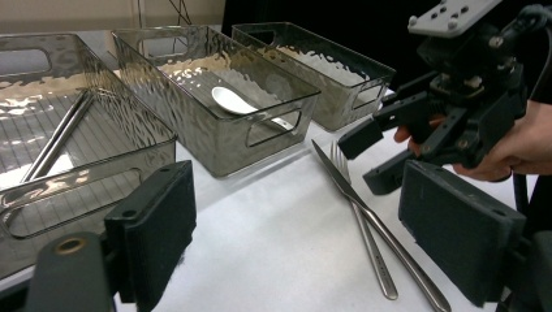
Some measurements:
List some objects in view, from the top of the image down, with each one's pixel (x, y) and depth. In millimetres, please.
- clear gray plastic bin: [353, 61], 525 mm
- clear gray plastic bin: [175, 69], 479 mm
- white spoon: [227, 99], 406 mm
- clear gray plastic bin: [76, 141], 309 mm
- silver fork: [388, 287], 243 mm
- silver table knife: [435, 297], 241 mm

